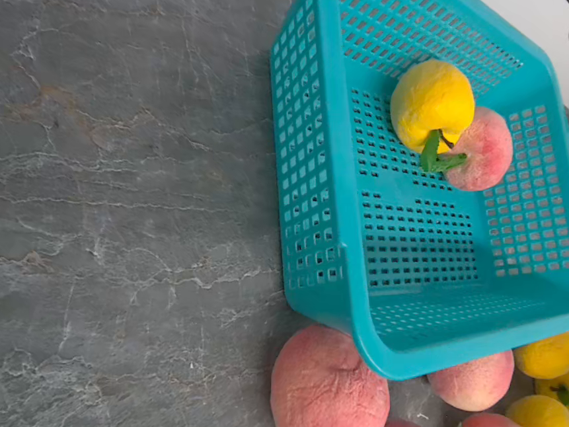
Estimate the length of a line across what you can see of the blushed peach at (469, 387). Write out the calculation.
Actual size ≈ 6.0 cm
Edge pixels: (439, 396), (511, 375)
Size in the image = √((511 - 439)² + (396 - 375)²) = 75 px
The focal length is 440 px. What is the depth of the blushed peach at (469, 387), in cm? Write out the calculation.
Distance from the camera = focal length × actual size / size in the image = 440 × 6.0 / 75 = 35.2 cm
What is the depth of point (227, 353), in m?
0.273
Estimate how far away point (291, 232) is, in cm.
29.7
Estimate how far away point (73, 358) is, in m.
0.218
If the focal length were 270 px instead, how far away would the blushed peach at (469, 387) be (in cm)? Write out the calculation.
Distance from the camera = focal length × actual size / size in the image = 270 × 6.0 / 75 = 21.6 cm
